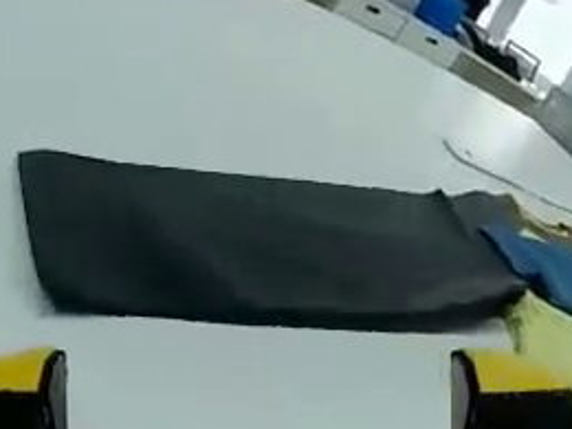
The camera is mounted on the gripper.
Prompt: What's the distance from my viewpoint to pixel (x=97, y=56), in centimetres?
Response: 31 centimetres

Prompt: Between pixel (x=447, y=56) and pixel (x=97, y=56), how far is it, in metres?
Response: 2.54 metres

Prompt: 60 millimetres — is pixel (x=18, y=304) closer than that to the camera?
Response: nope

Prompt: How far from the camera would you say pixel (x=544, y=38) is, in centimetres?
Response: 506 centimetres

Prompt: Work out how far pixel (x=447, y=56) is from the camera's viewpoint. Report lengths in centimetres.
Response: 247 centimetres

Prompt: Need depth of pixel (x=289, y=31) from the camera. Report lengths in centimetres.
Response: 62 centimetres

